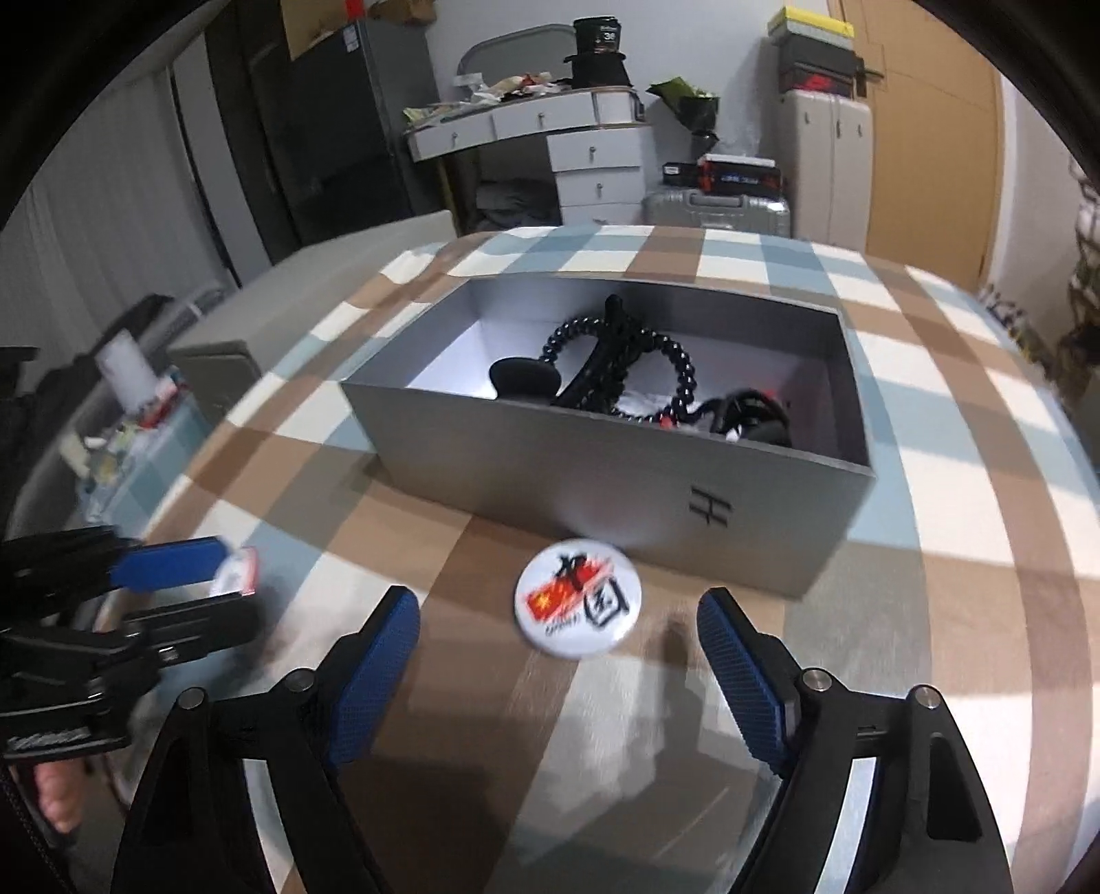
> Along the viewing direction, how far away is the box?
11.9 centimeters
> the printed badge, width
4.3 centimeters
